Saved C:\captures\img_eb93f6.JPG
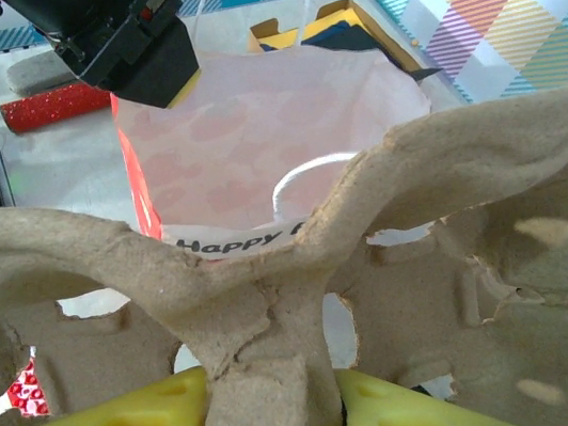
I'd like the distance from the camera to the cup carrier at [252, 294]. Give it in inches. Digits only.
2.7
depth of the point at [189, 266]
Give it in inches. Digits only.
2.5
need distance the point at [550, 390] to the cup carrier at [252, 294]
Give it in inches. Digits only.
4.6
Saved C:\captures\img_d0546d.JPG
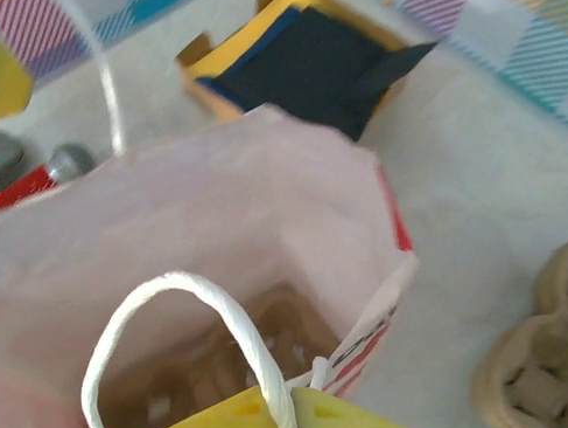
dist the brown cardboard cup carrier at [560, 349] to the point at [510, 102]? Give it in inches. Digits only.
13.3
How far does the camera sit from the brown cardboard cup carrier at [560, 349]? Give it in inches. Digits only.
15.1
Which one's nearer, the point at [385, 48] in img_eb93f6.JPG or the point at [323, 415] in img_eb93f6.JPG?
point at [323, 415] in img_eb93f6.JPG
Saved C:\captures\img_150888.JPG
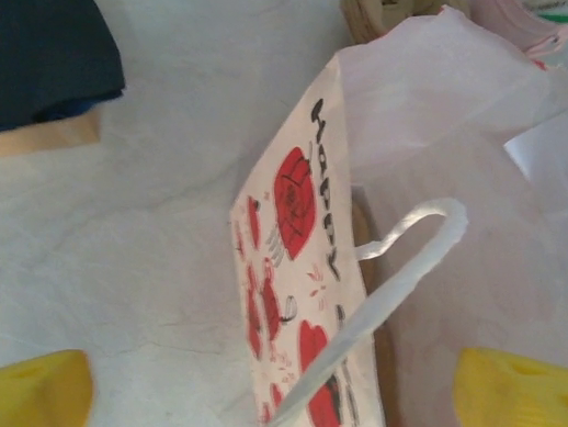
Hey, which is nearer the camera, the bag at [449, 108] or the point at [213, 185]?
bag at [449, 108]
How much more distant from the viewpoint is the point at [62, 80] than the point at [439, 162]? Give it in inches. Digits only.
2.3
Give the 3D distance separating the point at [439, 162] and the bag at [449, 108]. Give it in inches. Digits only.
1.9
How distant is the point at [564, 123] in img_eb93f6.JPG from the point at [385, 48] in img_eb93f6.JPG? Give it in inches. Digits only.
27.3
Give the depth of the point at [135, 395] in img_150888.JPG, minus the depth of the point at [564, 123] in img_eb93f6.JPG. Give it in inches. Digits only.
10.6
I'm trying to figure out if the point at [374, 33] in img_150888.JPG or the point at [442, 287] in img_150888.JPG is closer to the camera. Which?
point at [442, 287] in img_150888.JPG
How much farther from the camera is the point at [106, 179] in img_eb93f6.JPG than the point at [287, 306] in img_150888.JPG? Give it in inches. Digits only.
12.7
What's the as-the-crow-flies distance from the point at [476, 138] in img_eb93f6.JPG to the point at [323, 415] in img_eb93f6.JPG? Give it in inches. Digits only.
2.1
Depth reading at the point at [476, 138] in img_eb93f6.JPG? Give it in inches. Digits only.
2.9
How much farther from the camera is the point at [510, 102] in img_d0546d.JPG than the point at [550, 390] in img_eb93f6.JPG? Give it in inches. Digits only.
18.3
